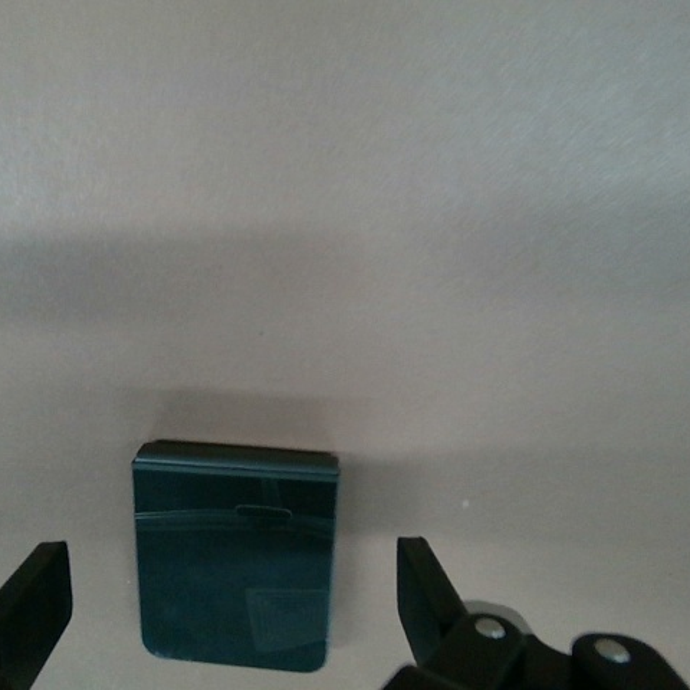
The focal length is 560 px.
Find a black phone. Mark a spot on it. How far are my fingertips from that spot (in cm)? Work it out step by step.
Where the fingertips would meet: pixel (233, 549), depth ~ 16.4 cm
Black phone: pixel (237, 569), depth ~ 20.0 cm
Ahead = object depth - fingertip depth = 20.0 - 16.4 = 3.6 cm
Right of the fingertips ~ -0.1 cm
Down from the fingertips ~ 2.0 cm
Straight-line distance = sqrt(ahead**2 + right**2 + down**2) = sqrt(3.6**2 + (-0.1)**2 + 2.0**2) = 4.1 cm
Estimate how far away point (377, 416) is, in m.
0.195
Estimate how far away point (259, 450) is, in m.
0.200
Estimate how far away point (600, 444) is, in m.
0.188
